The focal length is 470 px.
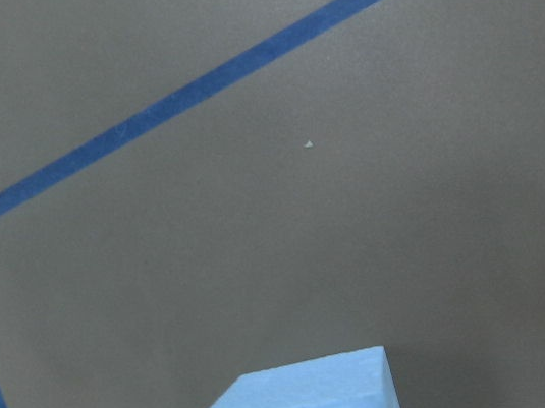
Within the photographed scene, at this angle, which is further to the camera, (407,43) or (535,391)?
(407,43)

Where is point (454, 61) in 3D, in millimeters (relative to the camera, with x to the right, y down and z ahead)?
(73, -57, 188)

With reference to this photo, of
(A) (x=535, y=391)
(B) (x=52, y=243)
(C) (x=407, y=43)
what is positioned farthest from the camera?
(B) (x=52, y=243)

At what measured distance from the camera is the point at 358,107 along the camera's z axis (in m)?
0.20

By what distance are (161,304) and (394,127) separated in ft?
0.41

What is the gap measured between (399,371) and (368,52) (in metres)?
0.13

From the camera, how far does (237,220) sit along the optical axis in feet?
0.66

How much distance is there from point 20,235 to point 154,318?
7.6 cm

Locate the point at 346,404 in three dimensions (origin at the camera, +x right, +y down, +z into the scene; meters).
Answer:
(0.020, 0.053, 0.122)

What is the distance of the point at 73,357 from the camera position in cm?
21.2

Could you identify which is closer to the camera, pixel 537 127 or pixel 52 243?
pixel 537 127

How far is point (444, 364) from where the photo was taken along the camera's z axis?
0.18 m

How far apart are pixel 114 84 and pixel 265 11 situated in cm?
7.6

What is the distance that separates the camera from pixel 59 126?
8.79 inches

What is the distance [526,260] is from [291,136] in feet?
0.34

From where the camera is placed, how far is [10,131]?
22.9 centimetres

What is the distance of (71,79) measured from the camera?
0.22 metres

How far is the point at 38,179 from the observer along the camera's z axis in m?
0.22

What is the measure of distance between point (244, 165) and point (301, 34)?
0.06 meters

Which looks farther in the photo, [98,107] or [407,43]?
[98,107]

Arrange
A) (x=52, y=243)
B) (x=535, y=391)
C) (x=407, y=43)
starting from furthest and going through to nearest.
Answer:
(x=52, y=243) > (x=407, y=43) > (x=535, y=391)

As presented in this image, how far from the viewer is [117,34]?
22.1cm

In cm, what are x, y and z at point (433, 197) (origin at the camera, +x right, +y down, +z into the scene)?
(6.4, -0.2, 18.5)
